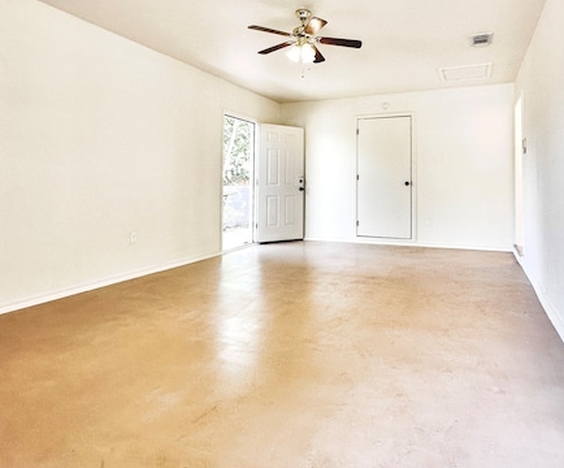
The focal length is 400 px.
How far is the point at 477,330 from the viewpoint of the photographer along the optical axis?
8.77 ft

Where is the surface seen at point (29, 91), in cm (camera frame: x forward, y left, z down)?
(325, 200, -114)

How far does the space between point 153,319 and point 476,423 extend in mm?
2205

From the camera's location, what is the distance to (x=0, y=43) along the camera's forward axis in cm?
303

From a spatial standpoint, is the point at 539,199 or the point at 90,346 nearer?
the point at 90,346

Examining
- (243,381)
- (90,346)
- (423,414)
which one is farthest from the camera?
(90,346)

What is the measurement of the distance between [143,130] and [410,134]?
396 cm

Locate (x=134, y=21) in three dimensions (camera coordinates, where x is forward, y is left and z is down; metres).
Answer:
(3.58, 1.33, -1.93)

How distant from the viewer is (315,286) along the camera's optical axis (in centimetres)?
388

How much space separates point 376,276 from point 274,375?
2.39 metres

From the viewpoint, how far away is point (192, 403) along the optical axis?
75.0 inches

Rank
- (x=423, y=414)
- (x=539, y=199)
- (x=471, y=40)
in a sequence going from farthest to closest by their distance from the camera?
(x=471, y=40) → (x=539, y=199) → (x=423, y=414)

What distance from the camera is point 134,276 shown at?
172 inches

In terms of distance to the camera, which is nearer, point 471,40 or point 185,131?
point 471,40

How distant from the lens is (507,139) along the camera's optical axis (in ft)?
18.2

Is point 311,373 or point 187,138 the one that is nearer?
point 311,373

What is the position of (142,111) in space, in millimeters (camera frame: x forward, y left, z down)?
(4306, 1481, -1322)

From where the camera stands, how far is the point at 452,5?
3086 mm

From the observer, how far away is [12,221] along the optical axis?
10.6 ft

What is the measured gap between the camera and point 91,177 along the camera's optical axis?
151 inches

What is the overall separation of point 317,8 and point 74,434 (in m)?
3.21

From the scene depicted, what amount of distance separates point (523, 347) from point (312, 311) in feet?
4.63

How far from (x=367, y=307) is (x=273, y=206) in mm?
3660
